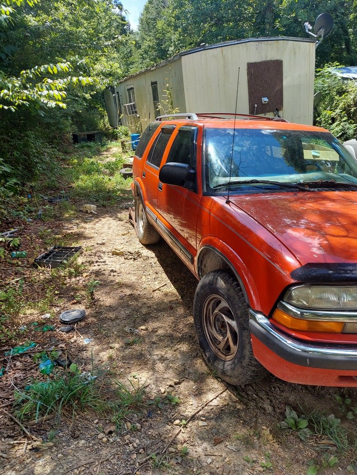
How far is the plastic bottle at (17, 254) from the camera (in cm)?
499.2
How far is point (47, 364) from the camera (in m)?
2.81
